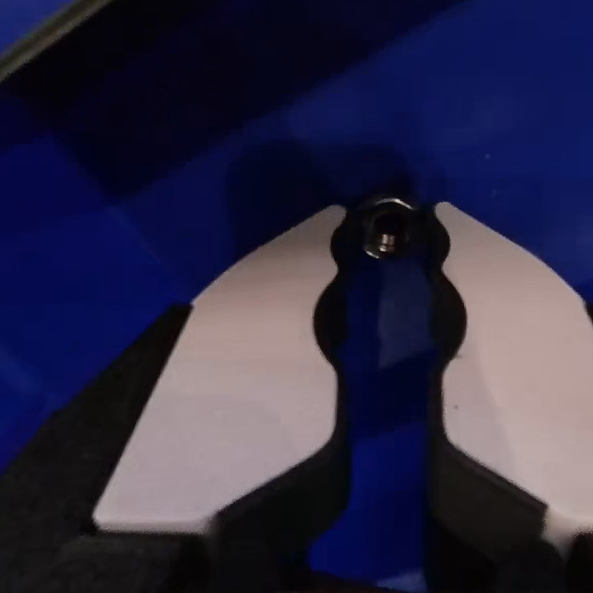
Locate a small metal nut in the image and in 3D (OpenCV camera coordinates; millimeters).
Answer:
[385,230], at (24, -17, 140)

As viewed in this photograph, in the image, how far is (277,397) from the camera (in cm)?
8.0

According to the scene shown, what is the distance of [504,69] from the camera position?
117 millimetres

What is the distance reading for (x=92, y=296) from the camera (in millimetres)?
147

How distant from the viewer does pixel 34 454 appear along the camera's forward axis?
78 mm

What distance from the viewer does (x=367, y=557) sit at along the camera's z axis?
0.519 ft
